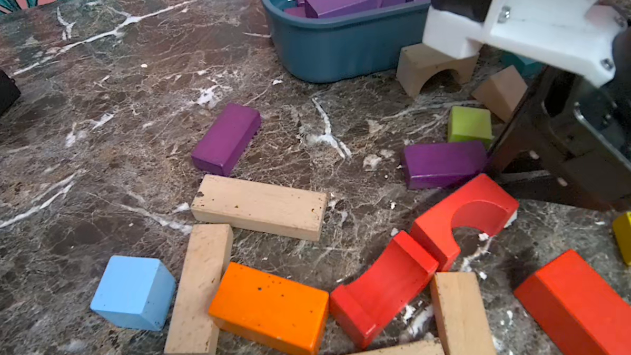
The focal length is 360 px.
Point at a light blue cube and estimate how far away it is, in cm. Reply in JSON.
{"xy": [134, 294], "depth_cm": 19.0}
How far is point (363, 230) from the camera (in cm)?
24.2
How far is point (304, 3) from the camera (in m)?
0.345
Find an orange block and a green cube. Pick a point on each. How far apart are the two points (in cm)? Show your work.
Orange block: pixel (264, 307), depth ≈ 18.6 cm
Green cube: pixel (467, 120), depth ≈ 27.5 cm
Offset in the image plane ≈ 18.0 cm
Depth offset = 27.5 - 18.6 = 8.9 cm
Total distance = √(offset in the image plane² + depth offset²) = √(18.0² + 8.9²) = 20.1 cm
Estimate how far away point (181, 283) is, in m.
0.210
